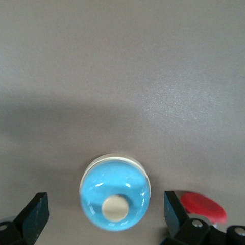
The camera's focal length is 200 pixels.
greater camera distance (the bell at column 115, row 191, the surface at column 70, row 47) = the surface at column 70, row 47
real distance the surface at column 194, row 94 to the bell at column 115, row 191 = 4.3 in
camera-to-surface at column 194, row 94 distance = 7.1 in
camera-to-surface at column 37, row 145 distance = 7.0 in
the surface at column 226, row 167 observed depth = 7.3 in
